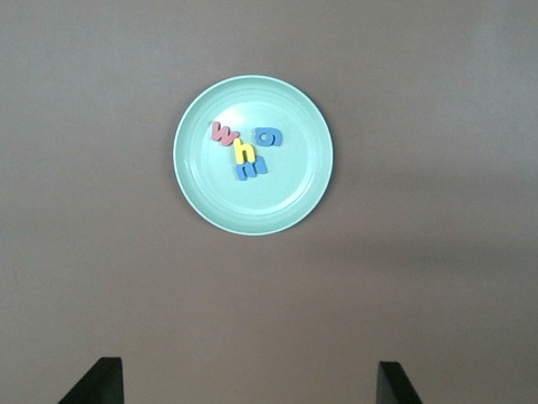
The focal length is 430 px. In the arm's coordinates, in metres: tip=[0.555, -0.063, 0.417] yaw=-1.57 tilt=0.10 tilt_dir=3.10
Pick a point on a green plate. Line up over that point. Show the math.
Green plate: pixel (252, 209)
Going straight down, the gripper lands at: (271, 207)
Error right in the image ≈ -0.025 m
Error up in the image ≈ -0.003 m
Image right, in the arm's axes = (cos(yaw), sin(yaw)) = (cos(-1.57), sin(-1.57)) = (0.001, -1.000)
Image up, in the arm's axes = (-sin(yaw), cos(yaw)) = (1.000, 0.001)
Move = error right × image right + error up × image up = -0.025 × (0.001, -1.000) + (-0.003) × (1.000, 0.001) = (-0.003, 0.025) m
Target = tip + move = (0.555, -0.063) + (-0.003, 0.025) = (0.552, -0.038) m
Length of the move = √((-0.003)² + 0.025²) = 0.025 m
Lined up before the move (within 0.02 m)? 0.025 ≥ 0.02, so no
